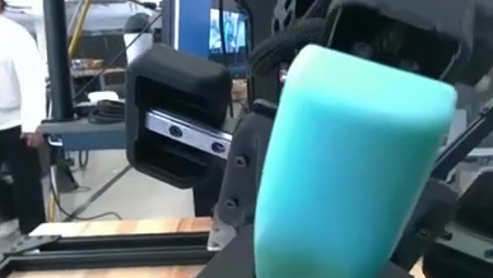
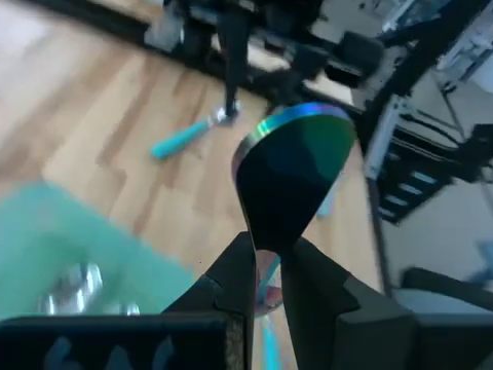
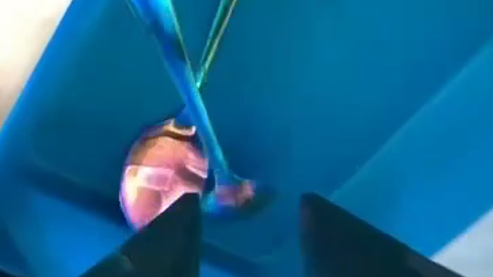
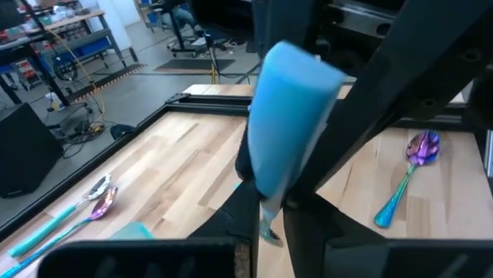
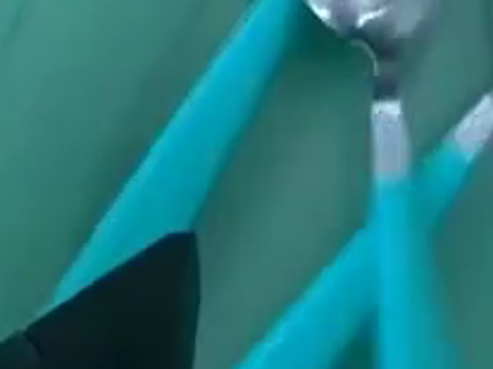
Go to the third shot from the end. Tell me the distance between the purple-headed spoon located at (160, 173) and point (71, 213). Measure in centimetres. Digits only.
5.0
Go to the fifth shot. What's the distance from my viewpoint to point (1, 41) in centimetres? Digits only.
19.7
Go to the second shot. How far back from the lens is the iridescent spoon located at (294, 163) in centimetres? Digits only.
7.9
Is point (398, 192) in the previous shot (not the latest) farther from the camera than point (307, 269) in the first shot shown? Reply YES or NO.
YES
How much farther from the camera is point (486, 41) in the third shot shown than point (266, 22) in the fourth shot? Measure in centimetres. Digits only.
13.1
